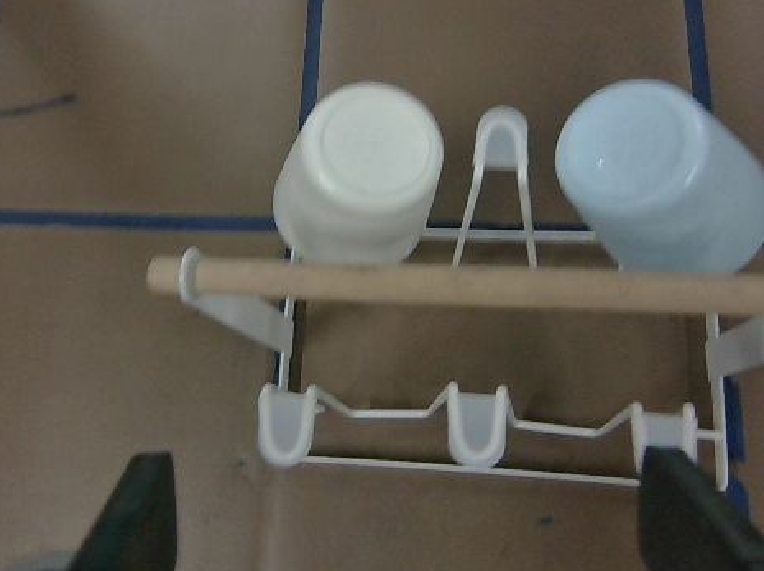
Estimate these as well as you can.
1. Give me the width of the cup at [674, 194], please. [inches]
Around 2.5 in
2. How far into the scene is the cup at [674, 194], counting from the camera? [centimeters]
Around 28.1 cm
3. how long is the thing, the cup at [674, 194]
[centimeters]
Around 9.3 cm
